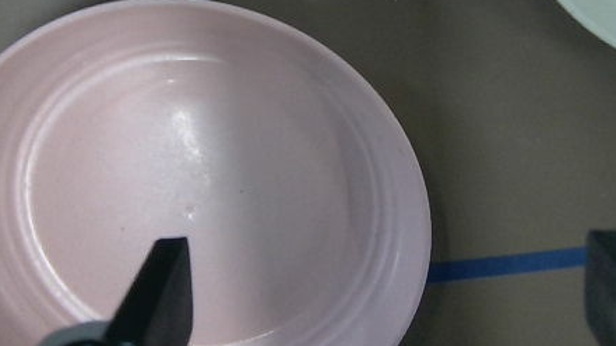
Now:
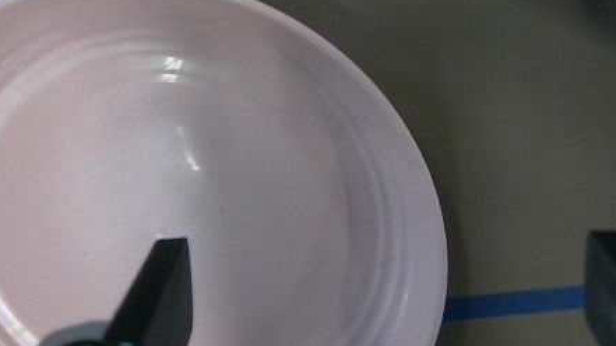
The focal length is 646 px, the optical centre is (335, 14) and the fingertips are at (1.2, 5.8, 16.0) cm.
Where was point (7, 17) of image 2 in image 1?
[59, 34]
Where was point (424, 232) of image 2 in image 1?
[412, 208]
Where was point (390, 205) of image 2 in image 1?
[383, 185]
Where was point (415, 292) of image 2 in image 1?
[404, 258]
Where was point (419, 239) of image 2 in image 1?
[408, 213]
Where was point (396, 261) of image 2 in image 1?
[388, 232]
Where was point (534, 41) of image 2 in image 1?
[504, 49]
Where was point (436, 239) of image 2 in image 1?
[422, 213]
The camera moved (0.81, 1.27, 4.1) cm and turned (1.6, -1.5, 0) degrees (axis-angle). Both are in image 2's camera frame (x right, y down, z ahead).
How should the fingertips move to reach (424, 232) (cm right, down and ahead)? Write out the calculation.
In image 1: (412, 208)
Lens distortion: small
Without the rotation = (412, 208) rotated by (-1.6, 1.5, 0) degrees = (430, 229)
Disparity in x = 430 − 424 = 6 px, too small to triangulate
Depth by eye ≈ 21.6 cm
Right of the camera = (x − centre x) × depth / focal length = (424 − 335) × 21.6 / 646 = 3.0 cm
Down from the camera = (y − centre y) × depth / focal length = (232 − 14) × 21.6 / 646 = 7.3 cm
From the fingertips = (right, down, depth) − fingertips = (3.0, 7.3, 21.6) − (1.2, 5.8, 16.0) = (1.8, 1.5, 5.6) cm
Is that point where the fingertips would close? no
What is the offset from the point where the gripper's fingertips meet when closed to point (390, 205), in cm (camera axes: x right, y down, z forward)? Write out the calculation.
In image 1: (383, 185)
Lens distortion: small, but the point shifts too little to triangulate reliably
Depth by eye ≈ 22.1 cm
Right of the camera = (x − centre x) × depth / focal length = (390 − 335) × 22.1 / 646 = 1.9 cm
Down from the camera = (y − centre y) × depth / focal length = (205 − 14) × 22.1 / 646 = 6.5 cm
From the fingertips = (right, down, depth) − fingertips = (1.9, 6.5, 22.1) − (1.2, 5.8, 16.0) = (0.7, 0.7, 6.1) cm
Is that point where the fingertips would close? no
